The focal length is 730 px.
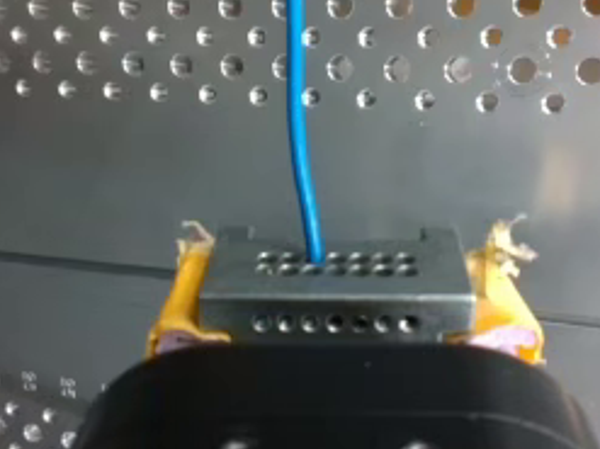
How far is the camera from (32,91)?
0.29 m

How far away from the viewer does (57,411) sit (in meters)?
0.32

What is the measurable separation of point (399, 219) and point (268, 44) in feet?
0.25

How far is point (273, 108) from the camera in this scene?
259 mm

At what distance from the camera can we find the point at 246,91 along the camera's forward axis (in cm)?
26.1

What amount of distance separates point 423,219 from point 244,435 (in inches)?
7.16

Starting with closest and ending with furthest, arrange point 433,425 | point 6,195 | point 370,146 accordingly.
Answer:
point 433,425
point 370,146
point 6,195

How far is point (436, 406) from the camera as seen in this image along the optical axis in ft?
0.25

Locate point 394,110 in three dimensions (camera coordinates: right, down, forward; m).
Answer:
(0.032, -0.039, 0.245)

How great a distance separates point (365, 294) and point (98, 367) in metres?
0.23

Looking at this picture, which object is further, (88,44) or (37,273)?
(37,273)

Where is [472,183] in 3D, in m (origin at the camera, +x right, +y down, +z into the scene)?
(0.058, -0.014, 0.241)

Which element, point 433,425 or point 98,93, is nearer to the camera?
point 433,425

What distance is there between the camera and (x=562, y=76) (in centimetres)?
22.4

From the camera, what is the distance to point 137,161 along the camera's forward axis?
283 mm

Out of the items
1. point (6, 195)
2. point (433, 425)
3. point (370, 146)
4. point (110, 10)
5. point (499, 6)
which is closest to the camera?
point (433, 425)

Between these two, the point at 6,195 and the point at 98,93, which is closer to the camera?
the point at 98,93

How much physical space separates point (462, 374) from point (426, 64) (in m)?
0.17

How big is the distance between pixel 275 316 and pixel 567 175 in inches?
5.90

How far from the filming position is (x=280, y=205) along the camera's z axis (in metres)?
0.27

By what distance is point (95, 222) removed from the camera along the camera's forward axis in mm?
296

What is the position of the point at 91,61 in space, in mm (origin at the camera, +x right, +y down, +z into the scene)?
(-80, -63, 285)

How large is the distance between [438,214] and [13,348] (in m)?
0.20
